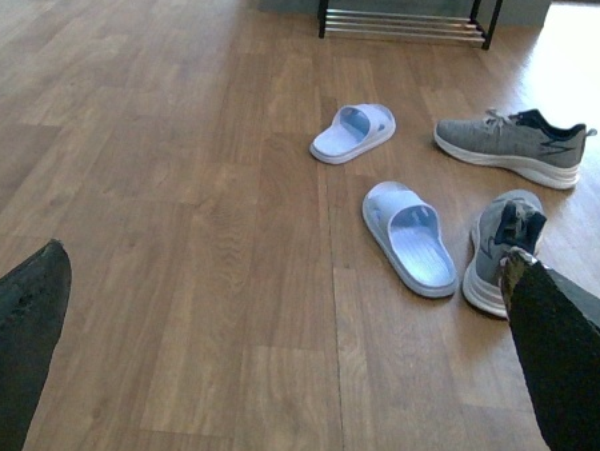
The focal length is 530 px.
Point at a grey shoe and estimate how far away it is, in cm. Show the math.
Pixel: (520, 142)
Edges: (504, 167), (520, 112)
Size in the image = sqrt((520 - 504)^2 + (167 - 112)^2) = 57 px
Real size ≈ 10.6 cm
Distance = focal length * real size / size in the image = 530 * 10.6 / 57 = 98.6 cm
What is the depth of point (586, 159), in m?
1.04
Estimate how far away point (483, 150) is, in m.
1.00
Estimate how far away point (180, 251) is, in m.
0.81
